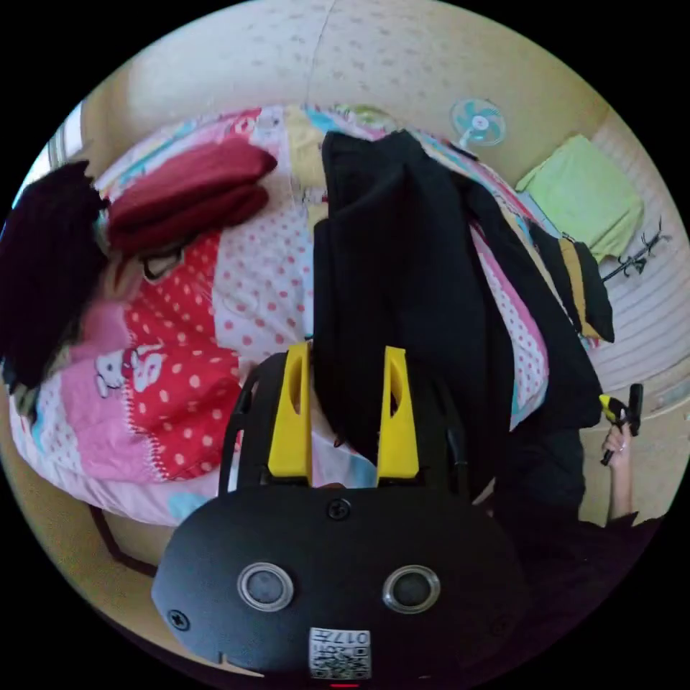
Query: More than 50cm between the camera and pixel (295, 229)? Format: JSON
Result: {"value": false}
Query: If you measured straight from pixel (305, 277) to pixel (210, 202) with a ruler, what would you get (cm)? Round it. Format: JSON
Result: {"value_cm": 16}
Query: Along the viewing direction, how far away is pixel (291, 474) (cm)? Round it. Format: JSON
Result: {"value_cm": 6}
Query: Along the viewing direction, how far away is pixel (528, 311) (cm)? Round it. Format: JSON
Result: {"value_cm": 28}
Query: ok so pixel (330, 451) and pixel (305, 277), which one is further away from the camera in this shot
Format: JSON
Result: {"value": "pixel (305, 277)"}
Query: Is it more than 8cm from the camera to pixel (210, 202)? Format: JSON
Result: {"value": true}
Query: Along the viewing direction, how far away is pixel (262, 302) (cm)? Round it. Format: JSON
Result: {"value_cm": 17}
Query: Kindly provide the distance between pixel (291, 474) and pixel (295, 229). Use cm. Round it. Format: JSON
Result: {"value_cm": 25}
